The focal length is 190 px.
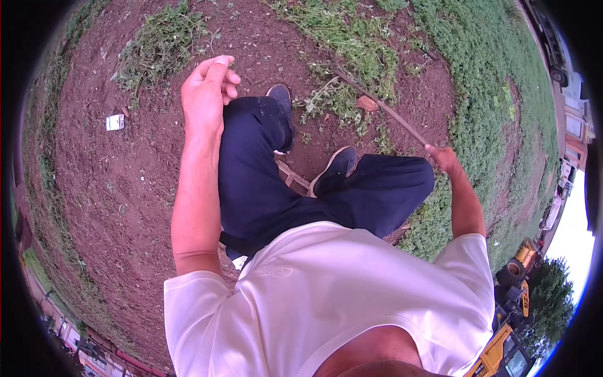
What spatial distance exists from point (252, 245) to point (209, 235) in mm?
139

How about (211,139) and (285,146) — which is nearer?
(211,139)

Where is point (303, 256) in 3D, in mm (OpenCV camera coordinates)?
(-4, 106, 283)

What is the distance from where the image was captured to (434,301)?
0.518 ft

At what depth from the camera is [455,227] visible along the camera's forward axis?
352mm

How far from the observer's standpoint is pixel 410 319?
140 millimetres

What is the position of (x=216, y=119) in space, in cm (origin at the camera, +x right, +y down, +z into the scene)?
(-11.7, -8.8, 22.2)

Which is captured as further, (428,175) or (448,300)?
(428,175)

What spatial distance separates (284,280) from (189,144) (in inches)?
8.45

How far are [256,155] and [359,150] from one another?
59.8cm

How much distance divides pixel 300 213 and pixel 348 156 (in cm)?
43.4

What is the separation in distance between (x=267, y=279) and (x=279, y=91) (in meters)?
0.634

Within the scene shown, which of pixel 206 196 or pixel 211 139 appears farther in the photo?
pixel 206 196

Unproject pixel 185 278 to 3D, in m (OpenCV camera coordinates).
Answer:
(-0.177, 0.136, 0.219)

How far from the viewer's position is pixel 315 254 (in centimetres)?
28.6

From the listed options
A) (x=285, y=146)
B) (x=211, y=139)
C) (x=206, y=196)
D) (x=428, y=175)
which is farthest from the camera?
(x=285, y=146)

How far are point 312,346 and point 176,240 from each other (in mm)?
261

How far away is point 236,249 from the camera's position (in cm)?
42.2

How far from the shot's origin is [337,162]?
29.94 inches

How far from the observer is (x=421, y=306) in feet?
0.507

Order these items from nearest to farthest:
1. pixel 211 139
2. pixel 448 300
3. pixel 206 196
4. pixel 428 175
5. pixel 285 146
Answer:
pixel 448 300 < pixel 211 139 < pixel 206 196 < pixel 428 175 < pixel 285 146

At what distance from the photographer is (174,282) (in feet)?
0.688

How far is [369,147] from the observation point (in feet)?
2.766
